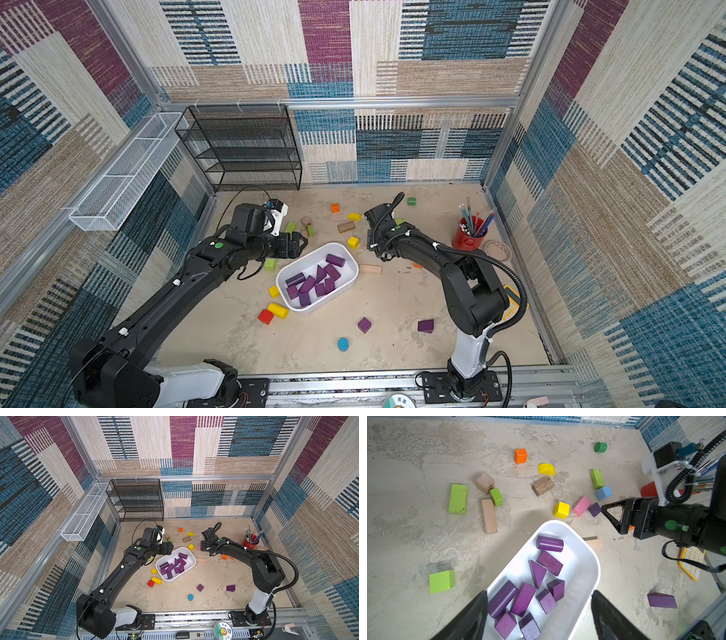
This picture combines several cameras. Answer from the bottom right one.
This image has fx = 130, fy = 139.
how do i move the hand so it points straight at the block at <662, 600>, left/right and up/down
Right 324 mm / down 231 mm.
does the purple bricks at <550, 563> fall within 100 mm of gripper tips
No.
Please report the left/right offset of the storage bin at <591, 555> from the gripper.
Right 110 mm.
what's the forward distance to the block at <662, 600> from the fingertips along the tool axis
About 148 mm.
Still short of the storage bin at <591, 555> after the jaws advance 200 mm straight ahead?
No.
